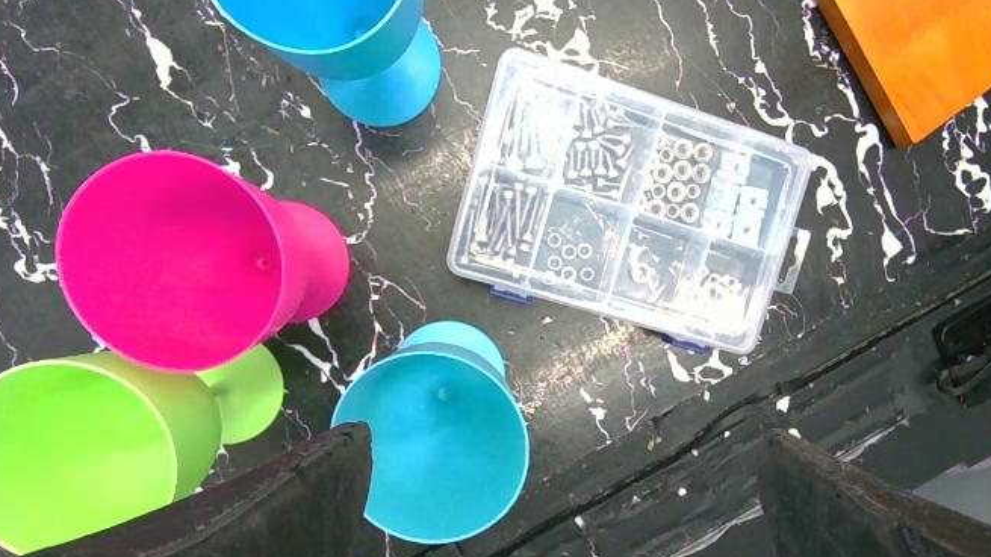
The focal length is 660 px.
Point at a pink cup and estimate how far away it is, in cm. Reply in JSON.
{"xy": [203, 262], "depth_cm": 32.5}
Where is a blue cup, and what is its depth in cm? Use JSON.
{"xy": [434, 401], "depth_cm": 34.7}
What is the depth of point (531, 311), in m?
0.438
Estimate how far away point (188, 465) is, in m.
0.274
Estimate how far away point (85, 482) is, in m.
0.287
